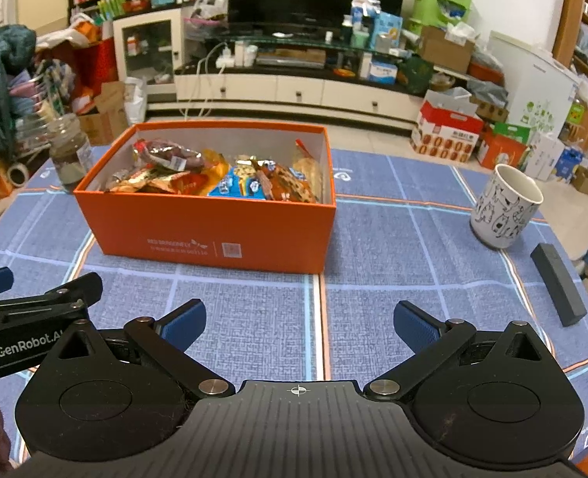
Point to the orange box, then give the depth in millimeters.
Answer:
[218,239], 286 millimeters

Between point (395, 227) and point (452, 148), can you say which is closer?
point (395, 227)

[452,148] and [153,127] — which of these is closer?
[153,127]

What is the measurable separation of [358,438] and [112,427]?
4.7 centimetres

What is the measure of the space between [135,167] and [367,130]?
1.41m

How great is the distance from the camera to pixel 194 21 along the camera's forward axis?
3.840 feet

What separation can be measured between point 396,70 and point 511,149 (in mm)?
783

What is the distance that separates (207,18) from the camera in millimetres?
1193

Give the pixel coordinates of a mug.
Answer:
(504, 206)

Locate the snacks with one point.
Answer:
(226,176)

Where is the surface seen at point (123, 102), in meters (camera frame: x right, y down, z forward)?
(-0.955, -0.751, 1.285)

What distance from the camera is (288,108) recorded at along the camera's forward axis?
1425 millimetres

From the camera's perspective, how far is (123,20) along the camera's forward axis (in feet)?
3.60

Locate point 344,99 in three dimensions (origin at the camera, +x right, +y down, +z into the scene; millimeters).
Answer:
(258, -719, 1359)

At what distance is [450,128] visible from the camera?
1239 millimetres

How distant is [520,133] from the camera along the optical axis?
1.17 meters

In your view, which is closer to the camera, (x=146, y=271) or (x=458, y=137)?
(x=146, y=271)

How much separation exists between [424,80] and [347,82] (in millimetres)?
399

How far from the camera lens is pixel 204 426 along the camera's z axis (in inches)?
1.78

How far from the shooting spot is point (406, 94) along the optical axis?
4.206 ft
